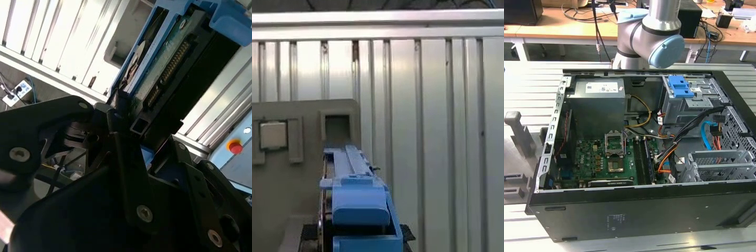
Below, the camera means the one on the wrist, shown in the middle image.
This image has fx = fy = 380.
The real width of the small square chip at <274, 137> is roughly 0.032 metres.
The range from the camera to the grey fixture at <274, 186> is 0.469 metres.
